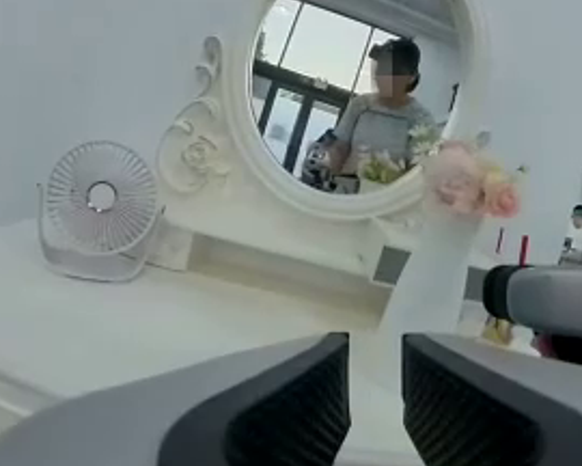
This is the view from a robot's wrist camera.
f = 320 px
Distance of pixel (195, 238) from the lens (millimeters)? Roughly 552 mm.
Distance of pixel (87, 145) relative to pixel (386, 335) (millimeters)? Just about 455 mm.
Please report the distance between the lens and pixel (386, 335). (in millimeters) Maybe 396 mm.
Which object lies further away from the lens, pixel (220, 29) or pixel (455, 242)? Pixel (220, 29) is the farther one.
